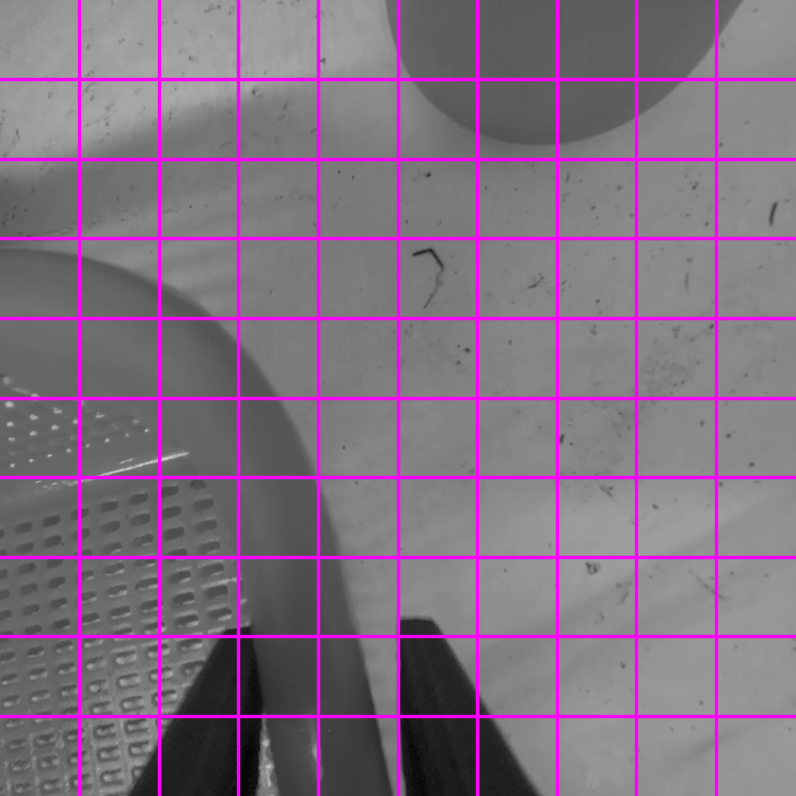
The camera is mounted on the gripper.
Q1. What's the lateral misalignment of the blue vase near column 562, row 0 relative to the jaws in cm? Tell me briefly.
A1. It comes to 5 cm to the right.

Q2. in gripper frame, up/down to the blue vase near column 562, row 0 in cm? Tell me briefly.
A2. I'd say 10 cm up.

